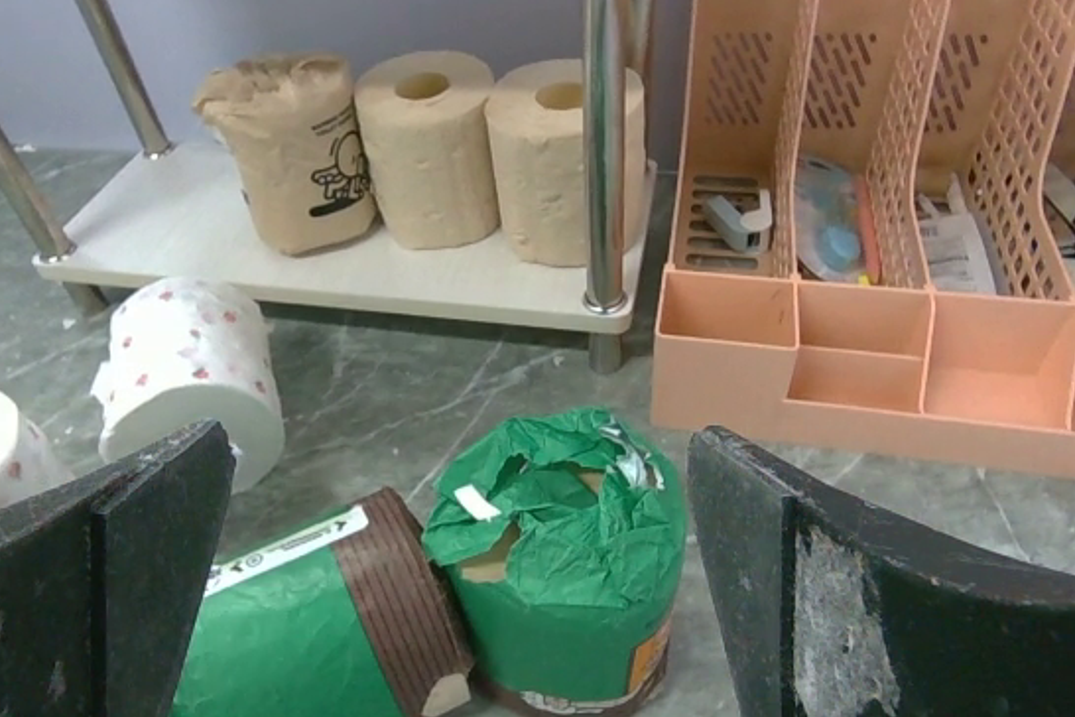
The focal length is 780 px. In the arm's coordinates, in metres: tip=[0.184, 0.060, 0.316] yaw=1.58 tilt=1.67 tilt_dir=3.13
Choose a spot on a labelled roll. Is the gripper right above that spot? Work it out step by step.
Labelled roll: pixel (422, 99)
Going straight down, the gripper lands: below the picture
Offset right in the picture ≈ -0.060 m
Offset up in the picture ≈ 0.416 m
Picture right, in the arm's axes = (cos(yaw), sin(yaw)) = (cos(1.58), sin(1.58)) = (-0.009, 1.000)
Picture up, in the arm's axes = (-sin(yaw), cos(yaw)) = (-1.000, -0.009)
Move = offset right × picture right + offset up × picture up = -0.060 × (-0.009, 1.000) + 0.416 × (-1.000, -0.009) = (-0.415, -0.064) m
Goal = tip + move = (0.184, 0.060) + (-0.415, -0.064) = (-0.231, -0.004) m
Length of the move = √((-0.415)² + (-0.064)²) = 0.420 m
Lined up (within 0.02 m)? 0.420 ≥ 0.02, so no
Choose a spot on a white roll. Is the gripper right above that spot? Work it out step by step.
White roll: pixel (189, 355)
Going straight down, the gripper lands: below the picture
Offset right in the picture ≈ -0.209 m
Offset up in the picture ≈ 0.244 m
Picture right, in the arm's axes = (cos(yaw), sin(yaw)) = (cos(1.58), sin(1.58)) = (-0.009, 1.000)
Picture up, in the arm's axes = (-sin(yaw), cos(yaw)) = (-1.000, -0.009)
Move = offset right × picture right + offset up × picture up = -0.209 × (-0.009, 1.000) + 0.244 × (-1.000, -0.009) = (-0.242, -0.211) m
Goal = tip + move = (0.184, 0.060) + (-0.242, -0.211) = (-0.058, -0.151) m
Length of the move = √((-0.242)² + (-0.211)²) = 0.321 m
Lined up (within 0.02 m)? 0.321 ≥ 0.02, so no
